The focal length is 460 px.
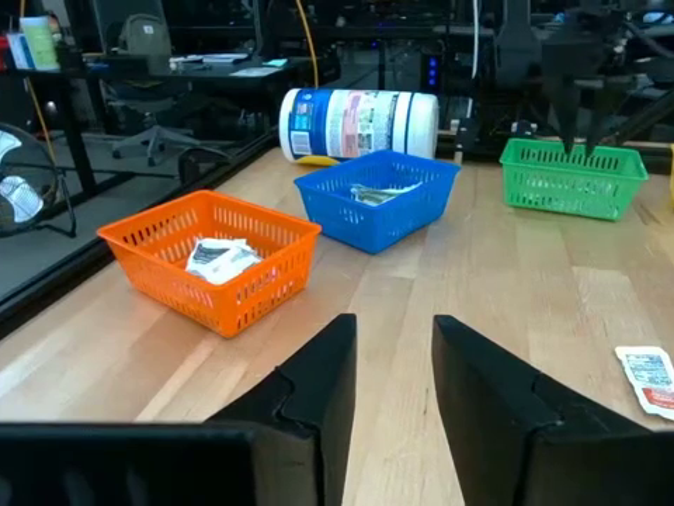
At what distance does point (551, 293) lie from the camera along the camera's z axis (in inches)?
14.87

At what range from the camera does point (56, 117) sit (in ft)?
10.881

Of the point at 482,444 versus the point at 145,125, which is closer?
the point at 482,444

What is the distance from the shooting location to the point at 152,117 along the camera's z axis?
3.621 meters

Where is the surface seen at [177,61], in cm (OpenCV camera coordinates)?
(-83.8, -101.1, 243.4)

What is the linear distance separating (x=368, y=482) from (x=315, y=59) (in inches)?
95.10

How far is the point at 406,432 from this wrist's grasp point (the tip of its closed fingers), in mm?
171

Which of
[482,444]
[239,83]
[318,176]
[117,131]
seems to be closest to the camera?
[482,444]

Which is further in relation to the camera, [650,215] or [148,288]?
[650,215]

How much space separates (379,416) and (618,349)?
0.183 m

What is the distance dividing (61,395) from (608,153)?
597mm

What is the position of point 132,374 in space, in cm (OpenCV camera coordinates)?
(-13.5, 8.0, 30.4)

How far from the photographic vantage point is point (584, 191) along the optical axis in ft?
1.615

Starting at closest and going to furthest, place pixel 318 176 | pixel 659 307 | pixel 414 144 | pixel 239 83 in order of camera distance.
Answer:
pixel 659 307 < pixel 318 176 < pixel 414 144 < pixel 239 83

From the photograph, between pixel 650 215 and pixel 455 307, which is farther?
pixel 650 215

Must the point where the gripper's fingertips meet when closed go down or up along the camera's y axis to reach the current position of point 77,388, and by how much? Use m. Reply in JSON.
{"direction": "down", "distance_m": 0.066}

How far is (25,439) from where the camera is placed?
1.39 inches

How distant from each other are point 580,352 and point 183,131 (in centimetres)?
374.5

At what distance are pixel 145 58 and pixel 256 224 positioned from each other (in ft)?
7.504

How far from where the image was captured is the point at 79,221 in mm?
2783

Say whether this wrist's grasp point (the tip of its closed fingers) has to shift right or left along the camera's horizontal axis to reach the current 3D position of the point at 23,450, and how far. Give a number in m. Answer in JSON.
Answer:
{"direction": "left", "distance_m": 0.038}

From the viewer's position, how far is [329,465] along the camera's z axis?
67 millimetres

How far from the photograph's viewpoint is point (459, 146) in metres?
0.702

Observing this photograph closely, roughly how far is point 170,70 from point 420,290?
7.162ft

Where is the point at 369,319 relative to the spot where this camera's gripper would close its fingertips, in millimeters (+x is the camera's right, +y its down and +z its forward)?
(11, 31, 242)

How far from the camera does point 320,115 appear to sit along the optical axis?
2.054ft

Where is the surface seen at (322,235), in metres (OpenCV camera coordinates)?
(-0.015, -0.018, 0.481)
